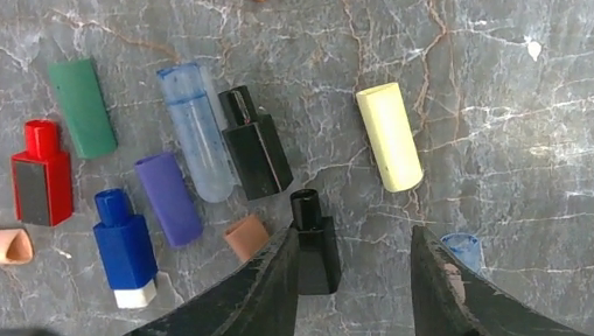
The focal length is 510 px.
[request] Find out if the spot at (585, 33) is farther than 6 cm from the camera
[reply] Yes
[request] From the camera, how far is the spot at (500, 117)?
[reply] Roughly 14.2 cm
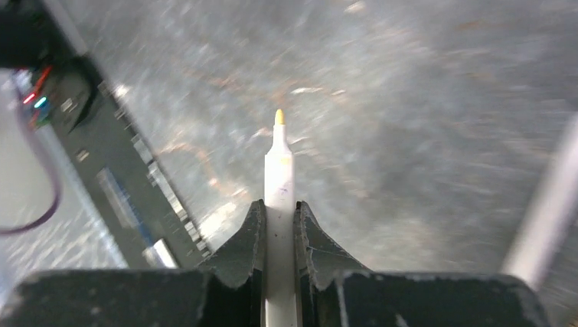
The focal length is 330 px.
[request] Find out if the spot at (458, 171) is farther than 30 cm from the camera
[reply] No
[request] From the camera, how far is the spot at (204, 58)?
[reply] Roughly 25.7 cm
